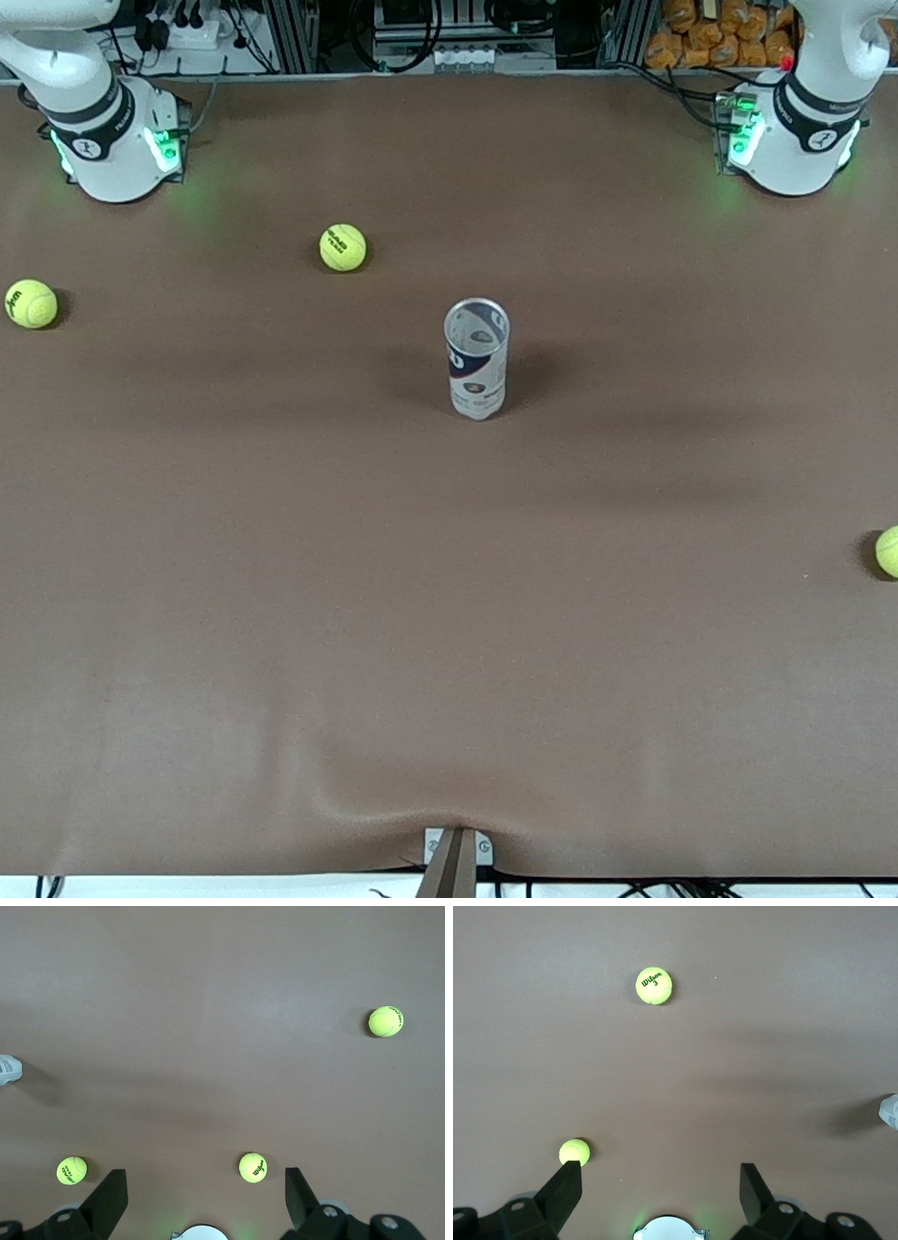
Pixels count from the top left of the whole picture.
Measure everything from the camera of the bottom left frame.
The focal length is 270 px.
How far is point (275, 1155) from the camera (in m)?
0.688
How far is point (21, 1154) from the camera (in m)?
0.725
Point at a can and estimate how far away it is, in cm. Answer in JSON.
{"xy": [10, 1070], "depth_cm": 64.1}
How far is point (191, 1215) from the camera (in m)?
0.726
